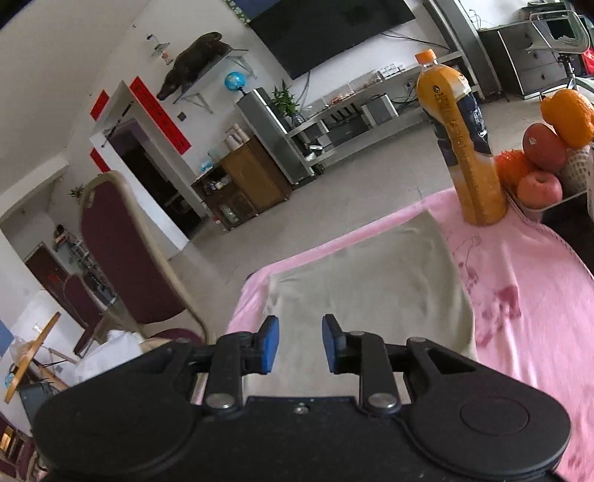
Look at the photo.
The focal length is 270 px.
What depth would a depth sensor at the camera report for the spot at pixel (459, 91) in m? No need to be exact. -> 0.28
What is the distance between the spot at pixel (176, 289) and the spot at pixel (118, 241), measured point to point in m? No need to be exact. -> 0.22
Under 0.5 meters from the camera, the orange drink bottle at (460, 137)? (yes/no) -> yes
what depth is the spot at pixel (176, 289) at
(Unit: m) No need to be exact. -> 0.62
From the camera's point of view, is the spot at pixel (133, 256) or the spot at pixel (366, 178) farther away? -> spot at pixel (366, 178)
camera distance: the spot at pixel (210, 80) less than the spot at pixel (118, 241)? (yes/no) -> no
